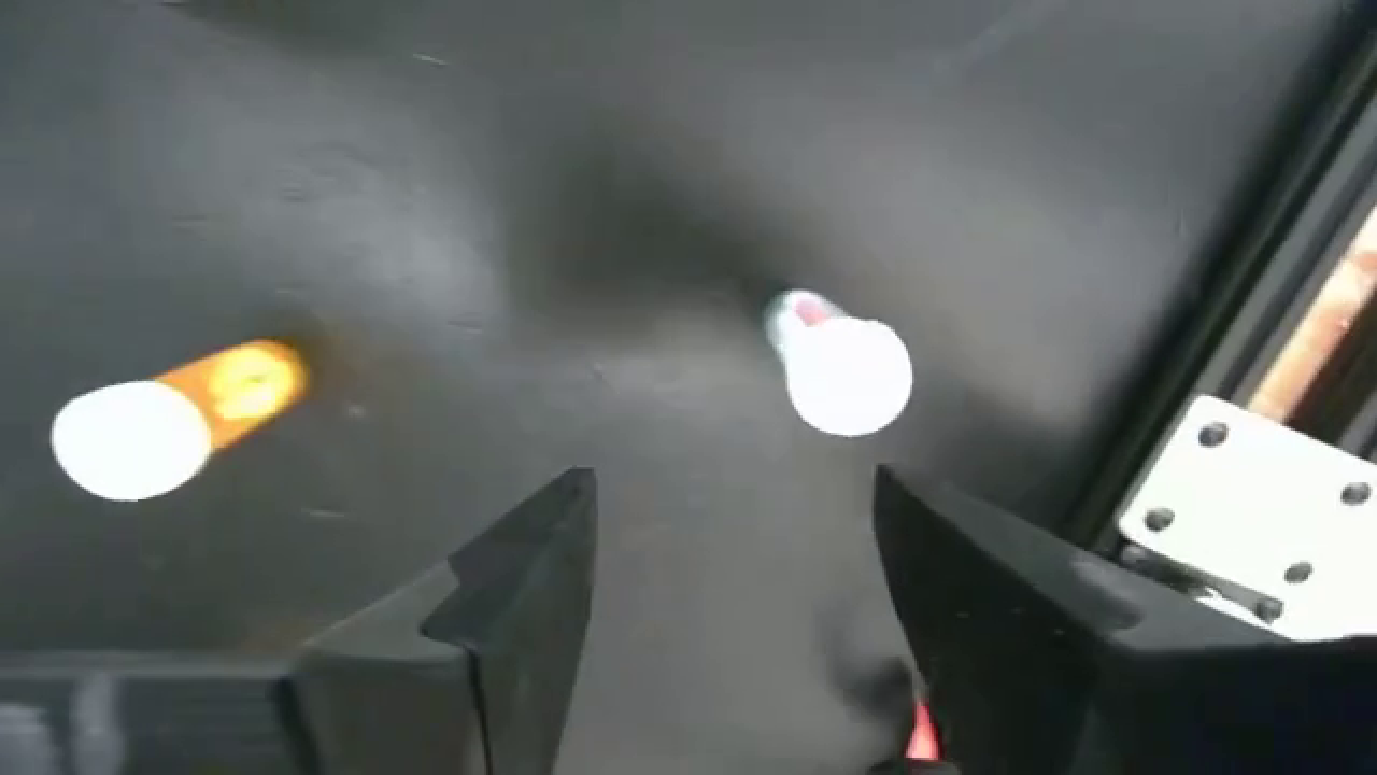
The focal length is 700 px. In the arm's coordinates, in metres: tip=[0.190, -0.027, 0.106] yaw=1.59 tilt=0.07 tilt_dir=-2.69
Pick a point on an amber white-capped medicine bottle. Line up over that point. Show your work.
Amber white-capped medicine bottle: pixel (140, 431)
Spot straight below the gripper: (730, 338)
Gap right in the picture ≈ -0.136 m
Gap up in the picture ≈ -0.006 m
Picture right, in the arm's axes = (cos(yaw), sin(yaw)) = (cos(1.59), sin(1.59)) = (-0.019, 1.000)
Picture up, in the arm's axes = (-sin(yaw), cos(yaw)) = (-1.000, -0.019)
Move = gap right × picture right + gap up × picture up = -0.136 × (-0.019, 1.000) + (-0.006) × (-1.000, -0.019) = (0.009, -0.136) m
New position = tip + move = (0.190, -0.027) + (0.009, -0.136) = (0.199, -0.163) m
Distance to move = √(0.009² + (-0.136)²) = 0.136 m
Already lined up (within 0.02 m)? 0.136 ≥ 0.02, so no
